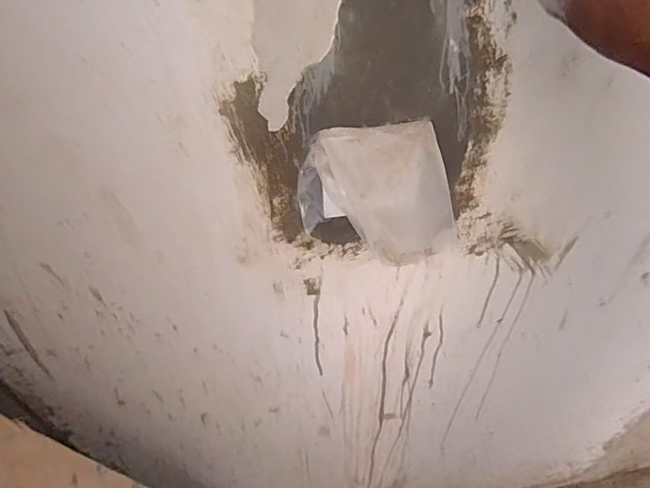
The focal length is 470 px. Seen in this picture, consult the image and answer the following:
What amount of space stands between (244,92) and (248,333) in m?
0.303

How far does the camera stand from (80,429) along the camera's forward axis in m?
0.652

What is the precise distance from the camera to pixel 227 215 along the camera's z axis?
0.419 m

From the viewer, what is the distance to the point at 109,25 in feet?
0.965

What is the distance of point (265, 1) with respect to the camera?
300mm

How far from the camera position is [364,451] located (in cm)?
87.3

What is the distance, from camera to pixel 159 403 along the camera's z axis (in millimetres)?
629

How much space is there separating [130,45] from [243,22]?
7.4 centimetres

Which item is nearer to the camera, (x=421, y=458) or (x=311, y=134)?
(x=311, y=134)

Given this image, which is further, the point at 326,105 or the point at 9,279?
the point at 9,279

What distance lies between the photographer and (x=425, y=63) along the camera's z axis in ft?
1.137

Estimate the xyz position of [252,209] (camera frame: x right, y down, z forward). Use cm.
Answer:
(-6.5, -3.0, 41.8)

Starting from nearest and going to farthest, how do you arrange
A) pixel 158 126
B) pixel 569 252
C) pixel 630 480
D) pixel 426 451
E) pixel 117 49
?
pixel 117 49
pixel 158 126
pixel 569 252
pixel 426 451
pixel 630 480

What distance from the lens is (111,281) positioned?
454 mm

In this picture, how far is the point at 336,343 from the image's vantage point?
598 millimetres

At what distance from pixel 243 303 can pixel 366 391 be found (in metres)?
0.287

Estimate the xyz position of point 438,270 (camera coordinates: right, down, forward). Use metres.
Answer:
(0.126, 0.029, 0.522)

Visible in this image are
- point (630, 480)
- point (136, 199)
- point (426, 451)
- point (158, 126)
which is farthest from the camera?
point (630, 480)

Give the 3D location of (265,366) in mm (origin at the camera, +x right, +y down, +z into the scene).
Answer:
(-77, 157, 608)

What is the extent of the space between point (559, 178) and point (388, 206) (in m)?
0.194

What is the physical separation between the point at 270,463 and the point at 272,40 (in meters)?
0.755

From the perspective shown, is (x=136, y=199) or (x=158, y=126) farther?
(x=136, y=199)

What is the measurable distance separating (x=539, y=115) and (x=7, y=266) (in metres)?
0.475
